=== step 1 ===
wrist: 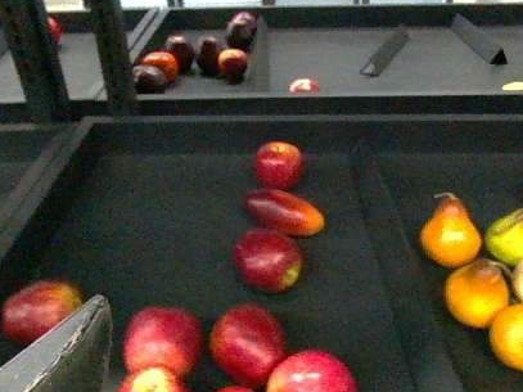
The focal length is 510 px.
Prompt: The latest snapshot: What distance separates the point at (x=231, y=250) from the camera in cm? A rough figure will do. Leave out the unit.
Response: 75

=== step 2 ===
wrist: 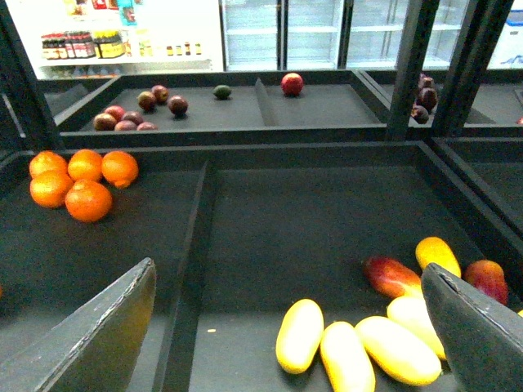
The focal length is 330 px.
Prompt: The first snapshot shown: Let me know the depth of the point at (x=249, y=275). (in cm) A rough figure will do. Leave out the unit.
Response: 66

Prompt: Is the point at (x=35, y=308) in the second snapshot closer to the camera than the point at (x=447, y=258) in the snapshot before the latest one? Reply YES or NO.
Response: YES.

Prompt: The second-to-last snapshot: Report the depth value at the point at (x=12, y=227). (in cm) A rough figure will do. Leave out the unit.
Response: 71

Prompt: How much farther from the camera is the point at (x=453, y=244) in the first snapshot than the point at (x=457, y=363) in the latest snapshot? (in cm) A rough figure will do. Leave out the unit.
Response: 59

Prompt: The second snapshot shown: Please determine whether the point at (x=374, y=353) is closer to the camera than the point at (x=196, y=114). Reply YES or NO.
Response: YES.

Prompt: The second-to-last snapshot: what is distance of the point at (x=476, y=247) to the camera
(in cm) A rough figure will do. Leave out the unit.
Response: 68

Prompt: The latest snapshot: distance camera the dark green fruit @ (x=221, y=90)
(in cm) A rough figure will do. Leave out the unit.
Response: 149

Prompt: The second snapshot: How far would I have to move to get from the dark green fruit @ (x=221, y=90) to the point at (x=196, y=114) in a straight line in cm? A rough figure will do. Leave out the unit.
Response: 22

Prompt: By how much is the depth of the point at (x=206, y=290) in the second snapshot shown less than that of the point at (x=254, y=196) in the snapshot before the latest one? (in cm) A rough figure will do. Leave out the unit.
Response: 20

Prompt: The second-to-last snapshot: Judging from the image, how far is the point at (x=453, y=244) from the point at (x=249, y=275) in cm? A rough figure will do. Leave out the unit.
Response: 28

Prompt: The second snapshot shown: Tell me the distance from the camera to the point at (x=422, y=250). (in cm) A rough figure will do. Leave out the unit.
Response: 63

